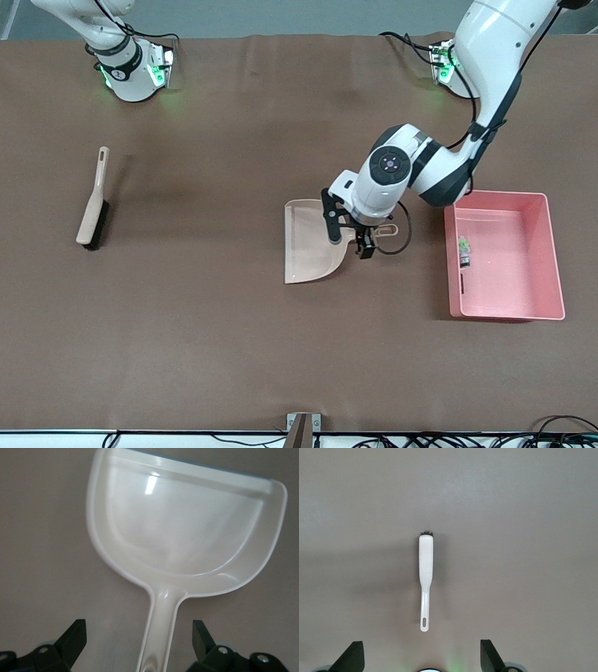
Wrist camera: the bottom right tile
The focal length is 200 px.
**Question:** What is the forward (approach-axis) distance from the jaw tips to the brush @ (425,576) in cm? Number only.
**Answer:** 40.9

